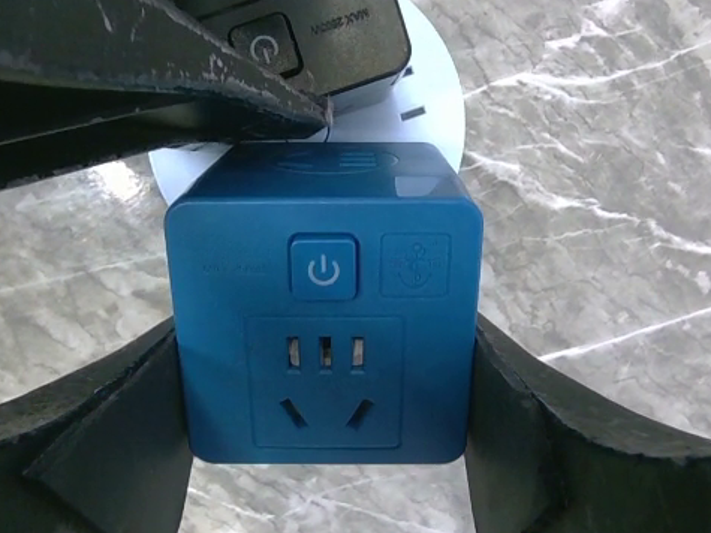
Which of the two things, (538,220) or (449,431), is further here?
(538,220)

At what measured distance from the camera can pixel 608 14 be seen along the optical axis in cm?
20.6

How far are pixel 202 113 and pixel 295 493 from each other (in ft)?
0.591

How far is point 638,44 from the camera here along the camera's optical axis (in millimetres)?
209

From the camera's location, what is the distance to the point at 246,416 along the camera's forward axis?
0.122 m

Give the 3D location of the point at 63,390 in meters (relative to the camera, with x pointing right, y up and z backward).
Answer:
(-0.046, -0.019, -0.093)

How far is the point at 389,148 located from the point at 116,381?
9.0cm

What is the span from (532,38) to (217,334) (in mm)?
159

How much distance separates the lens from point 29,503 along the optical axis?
69 mm

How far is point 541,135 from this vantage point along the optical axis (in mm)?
214

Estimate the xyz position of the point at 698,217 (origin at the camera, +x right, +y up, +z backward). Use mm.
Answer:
(130, 19, -223)

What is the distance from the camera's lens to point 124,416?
0.096 metres

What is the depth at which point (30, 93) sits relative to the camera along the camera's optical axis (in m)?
0.081

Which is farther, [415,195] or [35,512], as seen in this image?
[415,195]

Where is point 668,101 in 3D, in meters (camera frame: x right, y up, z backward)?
(0.115, 0.061, -0.214)

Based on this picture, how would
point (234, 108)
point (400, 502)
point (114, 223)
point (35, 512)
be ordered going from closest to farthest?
point (35, 512), point (234, 108), point (114, 223), point (400, 502)

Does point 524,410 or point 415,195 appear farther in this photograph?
point 415,195

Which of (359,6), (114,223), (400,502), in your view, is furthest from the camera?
(400,502)

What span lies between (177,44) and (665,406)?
236 mm

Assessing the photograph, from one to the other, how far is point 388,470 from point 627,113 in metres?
0.165

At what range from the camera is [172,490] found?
4.74 inches

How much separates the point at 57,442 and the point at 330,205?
5.7 cm

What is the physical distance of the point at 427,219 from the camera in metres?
0.108
